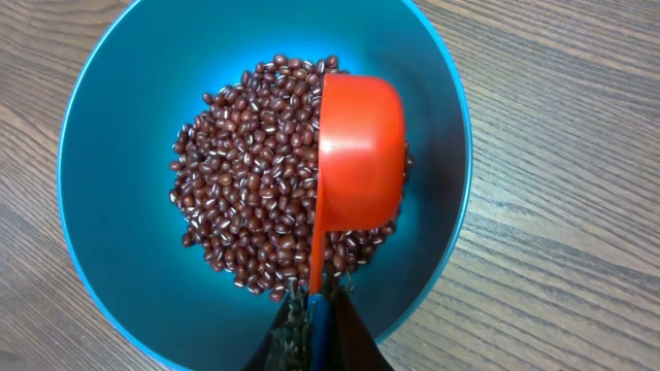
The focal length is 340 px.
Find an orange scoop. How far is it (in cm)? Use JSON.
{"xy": [363, 125], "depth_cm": 10.9}
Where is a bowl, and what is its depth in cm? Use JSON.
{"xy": [177, 47], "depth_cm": 16.4}
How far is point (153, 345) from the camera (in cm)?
12.8
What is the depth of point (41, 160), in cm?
27.2
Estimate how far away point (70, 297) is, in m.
0.256
